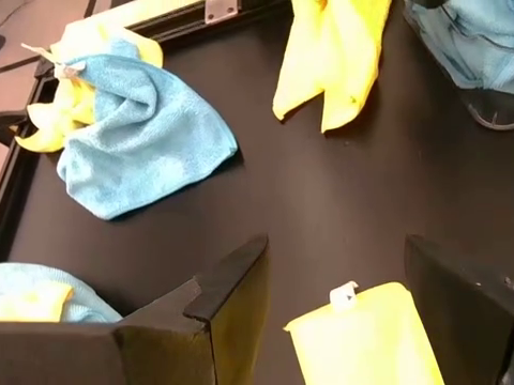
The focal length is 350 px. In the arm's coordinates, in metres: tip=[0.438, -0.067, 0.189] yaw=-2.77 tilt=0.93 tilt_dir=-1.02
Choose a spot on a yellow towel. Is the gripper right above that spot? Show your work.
Yellow towel: at (367, 340)
Where the gripper would land: (379, 347)
Gap right in the picture ≈ -0.008 m
Gap up in the picture ≈ 0.005 m
Picture right, in the arm's axes = (cos(yaw), sin(yaw)) = (cos(-2.77), sin(-2.77)) = (-0.932, -0.363)
Picture up, in the arm's axes = (-sin(yaw), cos(yaw)) = (0.363, -0.932)
Move = gap right × picture right + gap up × picture up = -0.008 × (-0.932, -0.363) + 0.005 × (0.363, -0.932) = (0.009, -0.002) m
Goal = tip + move = (0.438, -0.067) + (0.009, -0.002) = (0.447, -0.069) m
Length of the move = √(0.009² + (-0.002)²) = 0.009 m
Lined up (within 0.02 m)? 0.009 < 0.02, so yes
